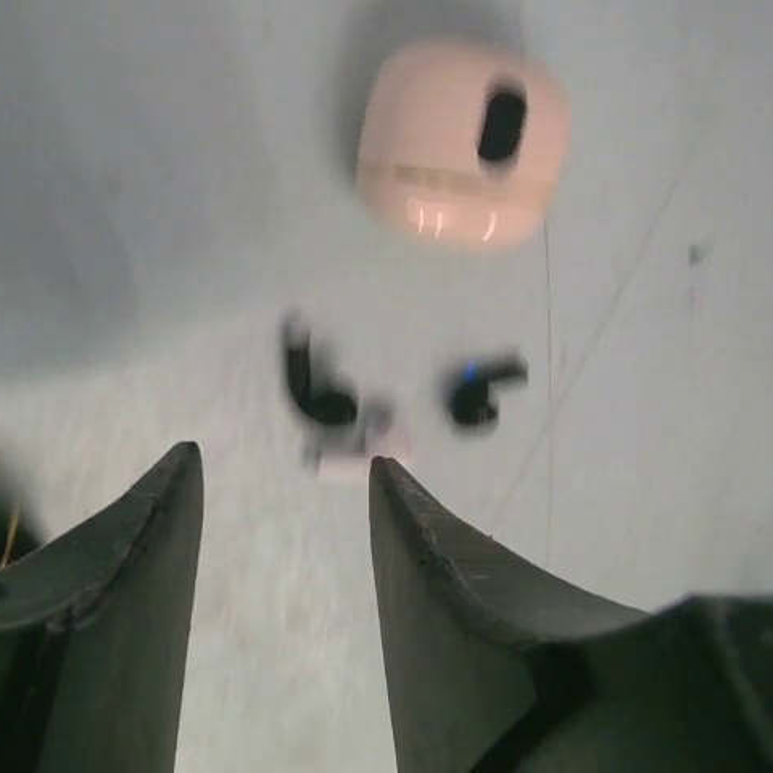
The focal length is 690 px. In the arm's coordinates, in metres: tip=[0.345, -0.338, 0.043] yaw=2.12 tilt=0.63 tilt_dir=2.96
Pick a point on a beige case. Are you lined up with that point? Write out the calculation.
Beige case: pixel (461, 200)
Going straight down, the gripper lands at: (220, 404)
Error right in the picture ~ 0.052 m
Error up in the picture ~ 0.052 m
Picture right, in the arm's axes = (cos(yaw), sin(yaw)) = (cos(2.12), sin(2.12)) = (-0.522, 0.853)
Picture up, in the arm's axes = (-sin(yaw), cos(yaw)) = (-0.853, -0.522)
Move = error right * picture right + error up * picture up = 0.052 * (-0.522, 0.853) + 0.052 * (-0.853, -0.522) = (-0.072, 0.017) m
Target = tip + move = (0.345, -0.338) + (-0.072, 0.017) = (0.273, -0.321) m
Length of the move = sqrt((-0.072)**2 + 0.017**2) = 0.074 m
Lined up (within 0.02 m)? 0.074 >= 0.02, so no
